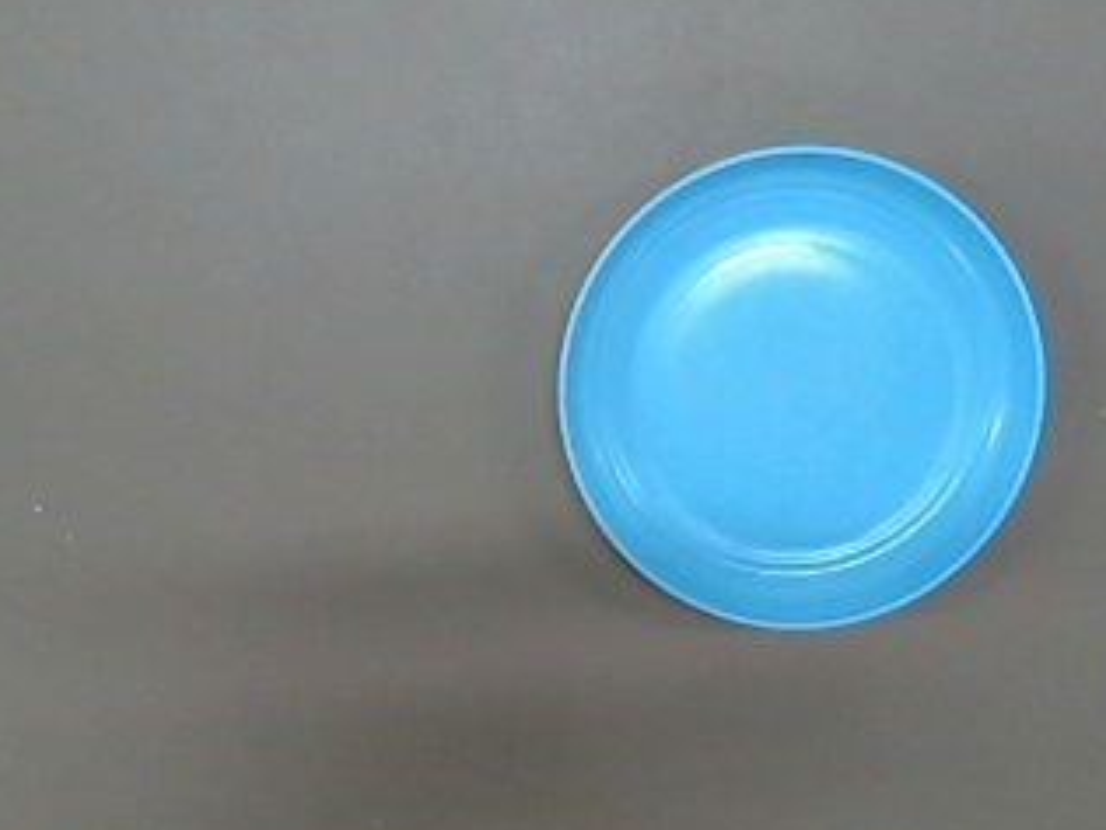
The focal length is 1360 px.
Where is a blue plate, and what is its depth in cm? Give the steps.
Position in the image: (803, 379)
Edges: (561, 386), (1044, 386)
Size in pixels = 1044 - 561 = 483 px
Real size ≈ 19.6 cm
Distance = focal length · real size / size in pixels = 1360 · 19.6 / 483 = 55.2 cm
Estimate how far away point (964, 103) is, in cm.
56.2
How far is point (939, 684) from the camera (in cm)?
58.7
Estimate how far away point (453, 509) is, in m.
0.582
